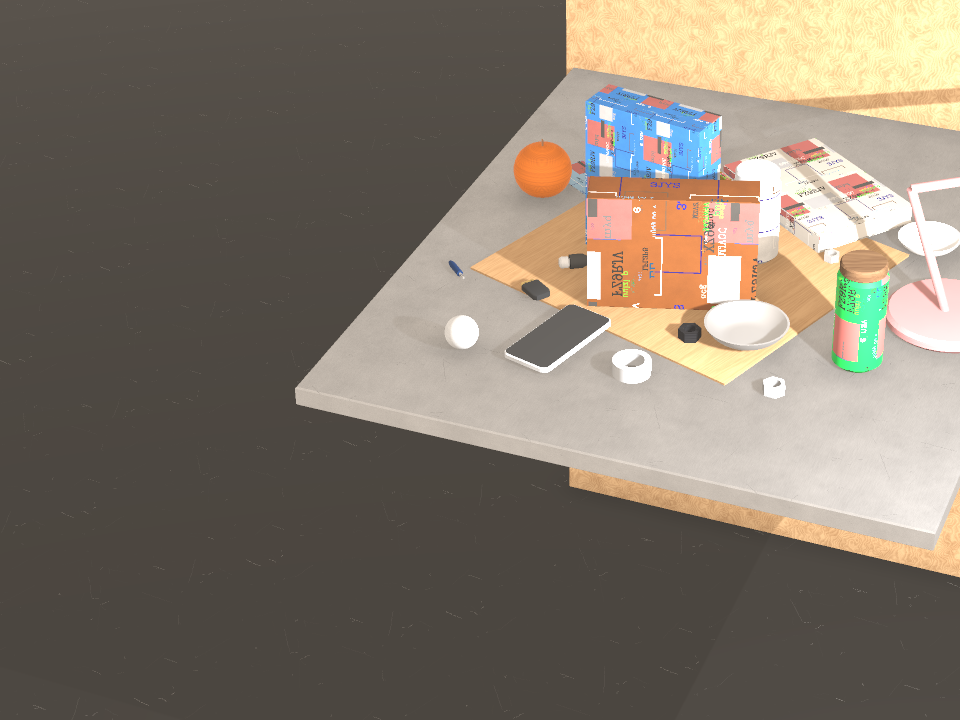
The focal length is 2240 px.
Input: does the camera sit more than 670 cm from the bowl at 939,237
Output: No
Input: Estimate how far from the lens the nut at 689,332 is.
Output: 281 cm
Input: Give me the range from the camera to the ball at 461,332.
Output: 279 cm
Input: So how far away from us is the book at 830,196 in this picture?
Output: 306 cm
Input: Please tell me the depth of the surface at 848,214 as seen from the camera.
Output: 302 cm
